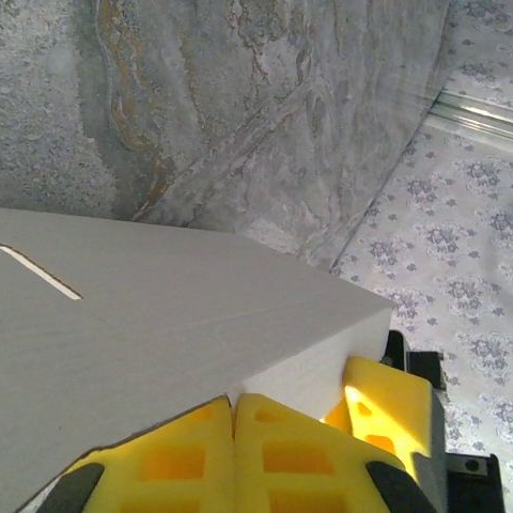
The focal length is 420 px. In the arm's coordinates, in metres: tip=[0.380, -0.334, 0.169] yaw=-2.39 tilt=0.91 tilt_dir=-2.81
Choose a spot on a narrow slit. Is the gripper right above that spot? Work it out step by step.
Narrow slit: at (39, 271)
Where the gripper would land: (128, 331)
Gap right in the picture ≈ -0.004 m
Gap up in the picture ≈ 0.002 m
Picture right, in the arm's axes = (cos(yaw), sin(yaw)) = (cos(-2.39), sin(-2.39)) = (-0.731, -0.683)
Picture up, in the arm's axes = (-sin(yaw), cos(yaw)) = (0.683, -0.731)
Move = gap right × picture right + gap up × picture up = -0.004 × (-0.731, -0.683) + 0.002 × (0.683, -0.731) = (0.004, 0.001) m
Goal = tip + move = (0.380, -0.334) + (0.004, 0.001) = (0.384, -0.333) m
Distance to move = √(0.004² + 0.001²) = 0.004 m
Lined up (within 0.02 m)? 0.004 < 0.02, so yes
